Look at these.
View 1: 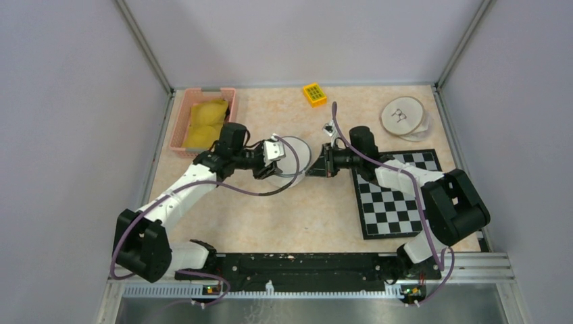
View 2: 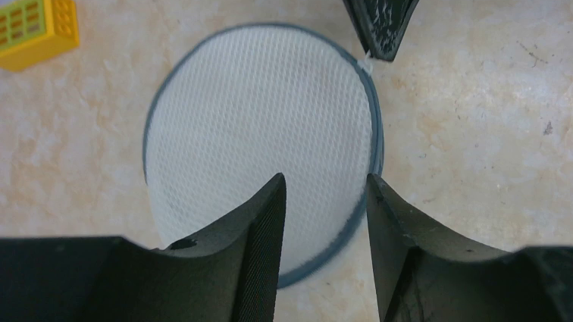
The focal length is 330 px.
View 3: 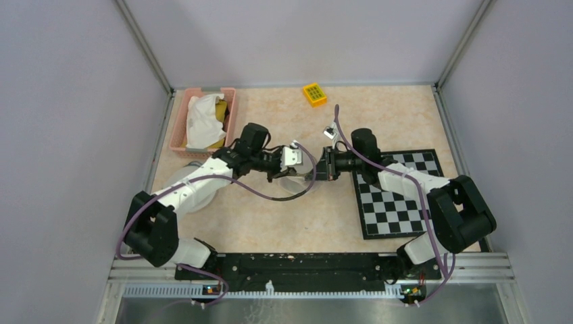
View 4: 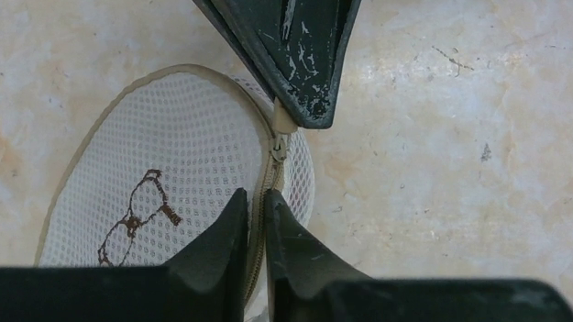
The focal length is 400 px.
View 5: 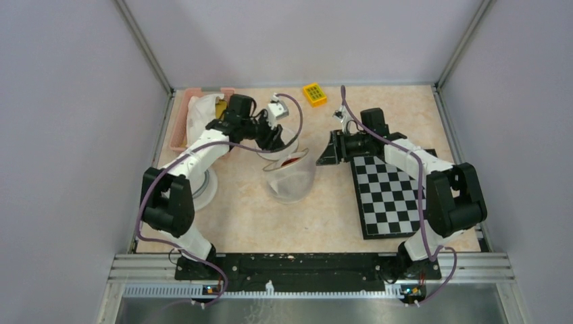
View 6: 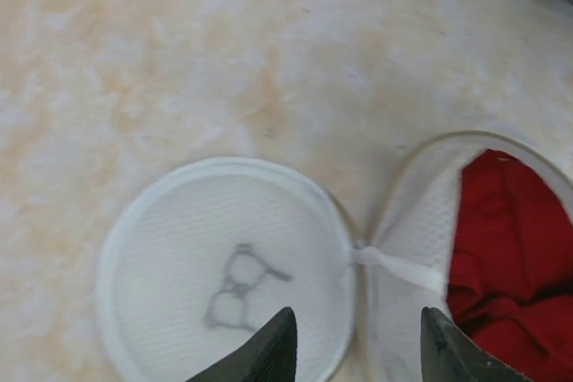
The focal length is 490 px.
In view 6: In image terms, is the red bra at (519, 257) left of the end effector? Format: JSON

{"result": false}

